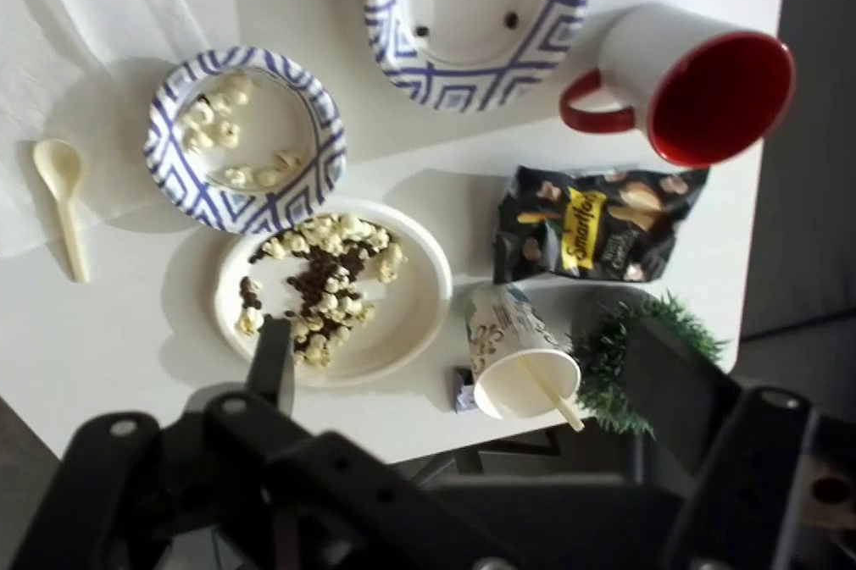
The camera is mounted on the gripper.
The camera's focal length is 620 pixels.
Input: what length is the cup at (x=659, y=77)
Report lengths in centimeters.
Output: 12.8 centimetres
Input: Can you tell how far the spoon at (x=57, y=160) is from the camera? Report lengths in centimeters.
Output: 49.8 centimetres
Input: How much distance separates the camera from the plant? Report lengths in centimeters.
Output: 53.7 centimetres
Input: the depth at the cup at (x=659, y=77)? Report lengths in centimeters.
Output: 39.1 centimetres
